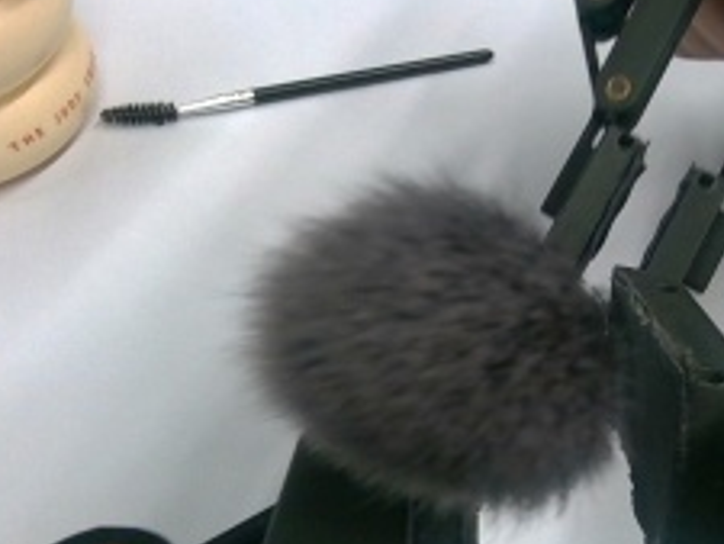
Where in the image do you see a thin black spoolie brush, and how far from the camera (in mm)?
[300,88], 299 mm

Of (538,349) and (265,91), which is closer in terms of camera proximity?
(538,349)

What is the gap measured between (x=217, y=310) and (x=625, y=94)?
0.152m

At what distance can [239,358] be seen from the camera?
0.231 metres

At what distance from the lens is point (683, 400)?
0.235 ft

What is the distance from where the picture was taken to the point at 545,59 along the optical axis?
329 millimetres

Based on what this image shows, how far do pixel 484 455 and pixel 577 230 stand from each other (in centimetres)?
8.6

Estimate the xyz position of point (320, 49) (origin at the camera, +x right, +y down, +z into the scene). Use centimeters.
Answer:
(-1.7, -9.9, 31.9)

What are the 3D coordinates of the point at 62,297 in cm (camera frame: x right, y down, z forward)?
(-9.4, 0.8, 24.1)

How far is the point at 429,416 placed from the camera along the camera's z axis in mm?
69

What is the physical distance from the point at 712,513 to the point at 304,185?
21.9 cm

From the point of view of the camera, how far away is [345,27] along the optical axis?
1.078 feet

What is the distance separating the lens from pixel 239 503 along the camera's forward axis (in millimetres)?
206

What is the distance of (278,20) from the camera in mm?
327

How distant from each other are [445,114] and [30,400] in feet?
0.618

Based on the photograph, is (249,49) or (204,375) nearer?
(204,375)

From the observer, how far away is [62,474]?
8.24 inches

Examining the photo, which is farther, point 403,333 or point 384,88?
point 384,88
